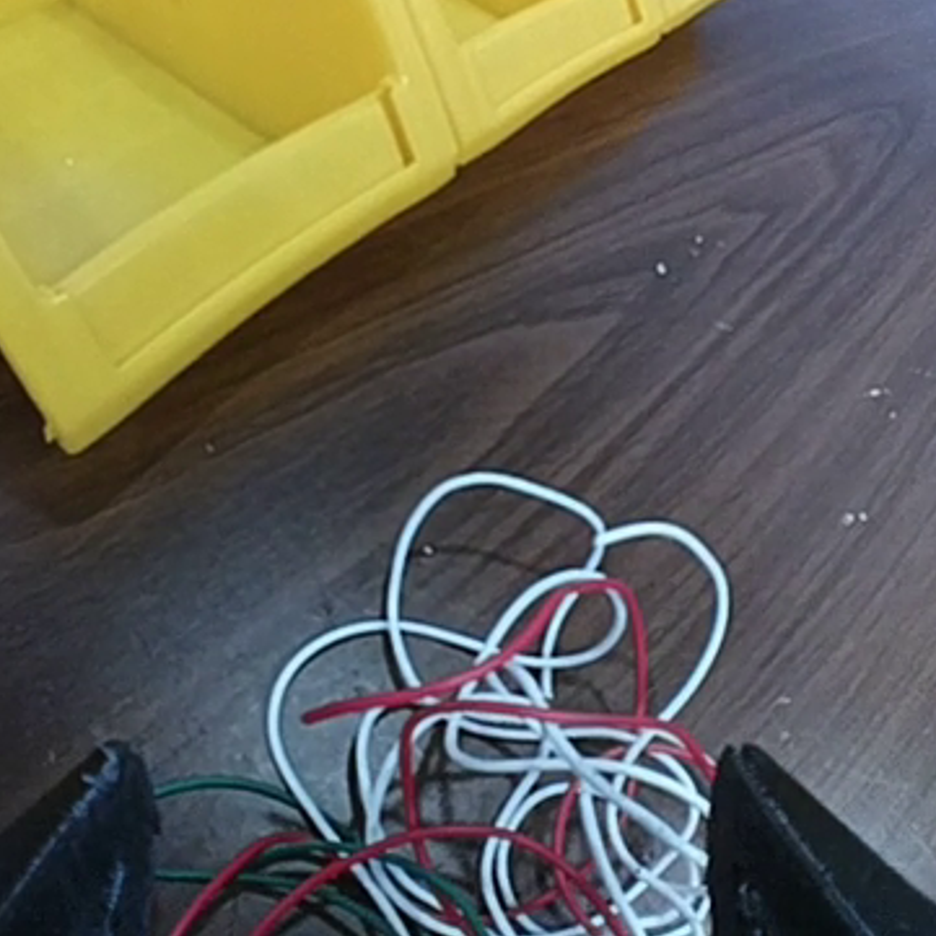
Query: How far must the fingertips go to be at the yellow divided tray @ (136, 40)? No need to be exact.
Result: 243 millimetres.
